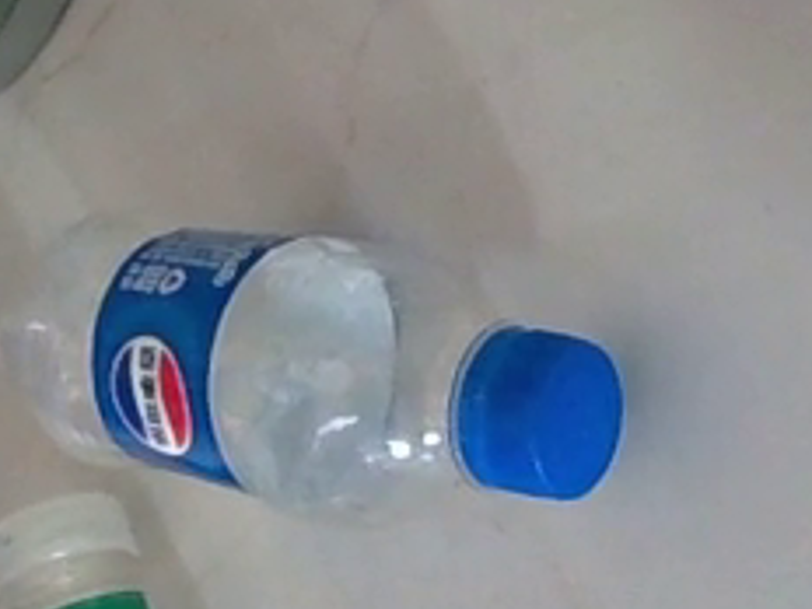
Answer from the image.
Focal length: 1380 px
[request] Is the blue cap @ [537, 397] too wide relative to a 4.2 cm gripper opening? (yes/no)
[reply] no
[request] which way would the blue cap @ [537, 397] have to go, left or right, to be in the middle of the frame horizontally?
[reply] left
